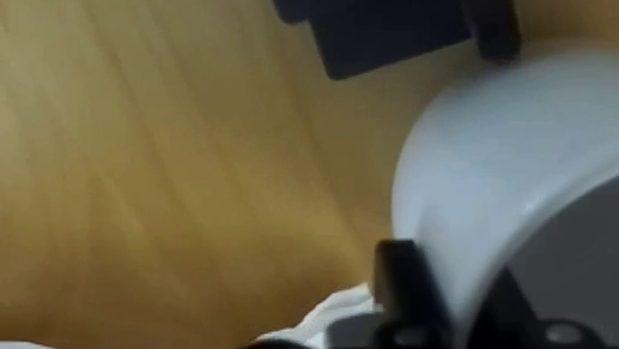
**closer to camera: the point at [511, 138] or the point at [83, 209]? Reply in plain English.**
Pretty sure it's the point at [511, 138].

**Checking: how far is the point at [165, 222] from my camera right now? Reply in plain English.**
It's roughly 9.4 inches from the lens.

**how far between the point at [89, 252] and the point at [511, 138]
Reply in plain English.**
5.1 inches

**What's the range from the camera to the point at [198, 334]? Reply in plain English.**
It's 9.9 inches away.

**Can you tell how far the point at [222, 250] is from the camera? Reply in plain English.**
Its depth is about 9.6 inches.

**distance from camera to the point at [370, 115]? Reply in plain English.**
9.1 inches from the camera.

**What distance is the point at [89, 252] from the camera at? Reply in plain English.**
Roughly 9.5 inches from the viewpoint.

